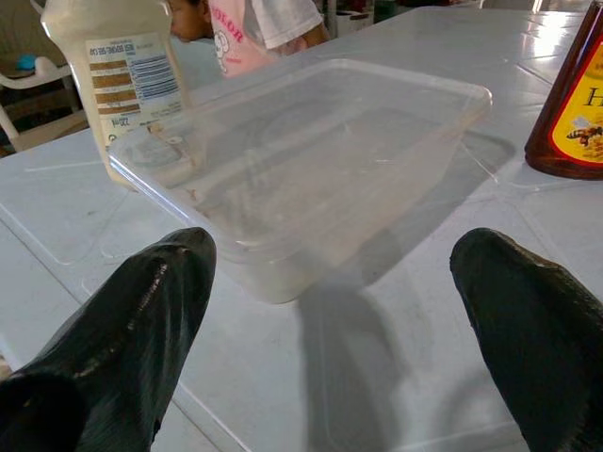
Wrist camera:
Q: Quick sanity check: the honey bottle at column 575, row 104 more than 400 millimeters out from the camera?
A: no
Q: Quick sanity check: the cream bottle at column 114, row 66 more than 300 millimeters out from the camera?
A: no
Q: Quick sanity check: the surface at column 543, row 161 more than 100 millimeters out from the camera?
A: yes
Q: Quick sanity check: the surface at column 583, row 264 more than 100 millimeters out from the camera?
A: yes
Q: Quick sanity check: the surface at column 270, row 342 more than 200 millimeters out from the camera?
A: no
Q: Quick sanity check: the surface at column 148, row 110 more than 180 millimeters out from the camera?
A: yes
